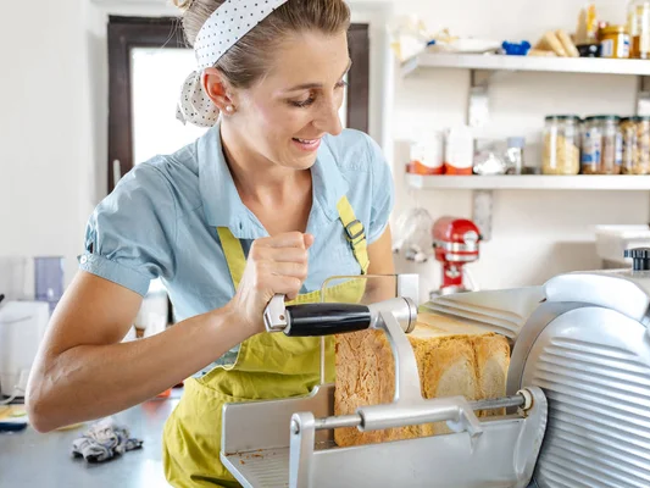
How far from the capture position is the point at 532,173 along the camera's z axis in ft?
8.34

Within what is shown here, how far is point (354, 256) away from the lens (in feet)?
4.37

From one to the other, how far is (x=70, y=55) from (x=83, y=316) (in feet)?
5.14

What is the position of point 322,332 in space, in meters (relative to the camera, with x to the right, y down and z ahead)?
(0.00, 0.09, 0.76)

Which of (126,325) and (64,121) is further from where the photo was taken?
(64,121)

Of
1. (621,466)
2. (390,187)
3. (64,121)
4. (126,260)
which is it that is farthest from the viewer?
(64,121)

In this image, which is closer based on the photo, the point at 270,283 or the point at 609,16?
the point at 270,283

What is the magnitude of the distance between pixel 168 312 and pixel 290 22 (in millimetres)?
1594

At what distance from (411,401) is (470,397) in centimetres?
16

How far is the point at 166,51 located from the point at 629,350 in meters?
2.15

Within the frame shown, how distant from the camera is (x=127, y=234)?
43.5 inches

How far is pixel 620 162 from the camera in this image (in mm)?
2451

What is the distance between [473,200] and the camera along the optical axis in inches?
102

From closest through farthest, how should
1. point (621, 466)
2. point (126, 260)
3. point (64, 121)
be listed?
point (621, 466)
point (126, 260)
point (64, 121)

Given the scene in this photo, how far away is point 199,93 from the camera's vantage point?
4.28ft

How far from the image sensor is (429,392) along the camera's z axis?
2.80ft

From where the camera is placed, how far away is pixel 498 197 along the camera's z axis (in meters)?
2.62

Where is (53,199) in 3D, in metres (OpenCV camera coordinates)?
(-0.86, -0.14, 2.39)

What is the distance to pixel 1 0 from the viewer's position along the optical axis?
2319 millimetres

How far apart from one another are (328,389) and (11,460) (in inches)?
44.9

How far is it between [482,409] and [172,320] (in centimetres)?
188

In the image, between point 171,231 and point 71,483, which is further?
point 71,483

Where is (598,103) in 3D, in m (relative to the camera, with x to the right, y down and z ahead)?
(0.95, -0.49, 2.63)
